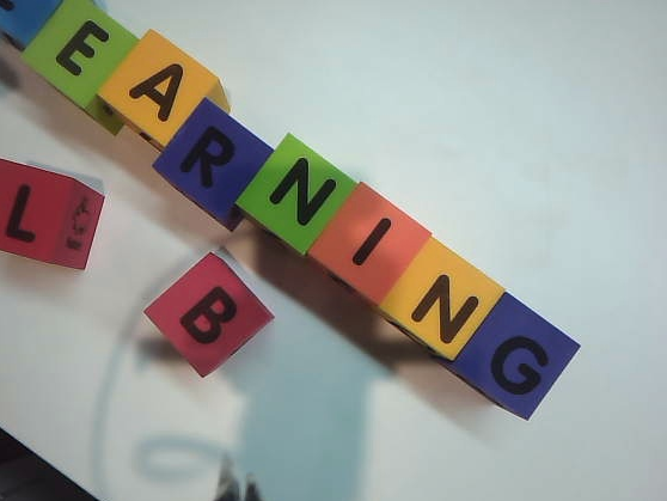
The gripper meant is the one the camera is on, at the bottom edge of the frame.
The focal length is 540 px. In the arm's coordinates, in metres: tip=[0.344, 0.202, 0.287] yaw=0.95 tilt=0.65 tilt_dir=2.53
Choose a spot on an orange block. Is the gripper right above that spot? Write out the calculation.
Orange block: pixel (371, 242)
Where the gripper would land: (285, 381)
Gap right in the image: about 0.048 m
Gap up in the image: about 0.082 m
Image right, in the arm's axes = (cos(yaw), sin(yaw)) = (cos(0.95), sin(0.95)) = (0.582, 0.813)
Image up, in the arm's axes = (-sin(yaw), cos(yaw)) = (-0.813, 0.582)
Move = gap right * image right + gap up * image up = 0.048 * (0.582, 0.813) + 0.082 * (-0.813, 0.582) = (-0.039, 0.087) m
Target = tip + move = (0.344, 0.202) + (-0.039, 0.087) = (0.305, 0.289) m
Distance to move = sqrt((-0.039)^2 + 0.087^2) = 0.095 m
Lined up (within 0.02 m)? 0.095 >= 0.02, so no
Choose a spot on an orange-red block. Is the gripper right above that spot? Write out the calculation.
Orange-red block: pixel (34, 212)
Where the gripper would land: (285, 381)
Gap right in the image: about -0.141 m
Gap up in the image: about 0.096 m
Image right, in the arm's axes = (cos(yaw), sin(yaw)) = (cos(0.95), sin(0.95)) = (0.582, 0.813)
Image up, in the arm's axes = (-sin(yaw), cos(yaw)) = (-0.813, 0.582)
Move = gap right * image right + gap up * image up = -0.141 * (0.582, 0.813) + 0.096 * (-0.813, 0.582) = (-0.160, -0.059) m
Target = tip + move = (0.344, 0.202) + (-0.160, -0.059) = (0.184, 0.143) m
Distance to move = sqrt((-0.160)^2 + (-0.059)^2) = 0.171 m
Lined up (within 0.02 m)? 0.171 >= 0.02, so no
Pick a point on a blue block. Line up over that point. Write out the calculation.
Blue block: pixel (214, 156)
Where the gripper would land: (285, 381)
Gap right in the image: about -0.041 m
Gap up in the image: about 0.129 m
Image right, in the arm's axes = (cos(yaw), sin(yaw)) = (cos(0.95), sin(0.95)) = (0.582, 0.813)
Image up, in the arm's axes = (-sin(yaw), cos(yaw)) = (-0.813, 0.582)
Move = gap right * image right + gap up * image up = -0.041 * (0.582, 0.813) + 0.129 * (-0.813, 0.582) = (-0.129, 0.042) m
Target = tip + move = (0.344, 0.202) + (-0.129, 0.042) = (0.215, 0.244) m
Distance to move = sqrt((-0.129)^2 + 0.042^2) = 0.136 m
Already lined up (within 0.02 m)? 0.136 >= 0.02, so no
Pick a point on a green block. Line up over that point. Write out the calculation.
Green block: pixel (297, 209)
Where the gripper would land: (285, 381)
Gap right in the image: about 0.006 m
Gap up in the image: about 0.099 m
Image right, in the arm's axes = (cos(yaw), sin(yaw)) = (cos(0.95), sin(0.95)) = (0.582, 0.813)
Image up, in the arm's axes = (-sin(yaw), cos(yaw)) = (-0.813, 0.582)
Move = gap right * image right + gap up * image up = 0.006 * (0.582, 0.813) + 0.099 * (-0.813, 0.582) = (-0.077, 0.062) m
Target = tip + move = (0.344, 0.202) + (-0.077, 0.062) = (0.267, 0.264) m
Distance to move = sqrt((-0.077)^2 + 0.062^2) = 0.099 m
Already lined up (within 0.02 m)? 0.099 >= 0.02, so no
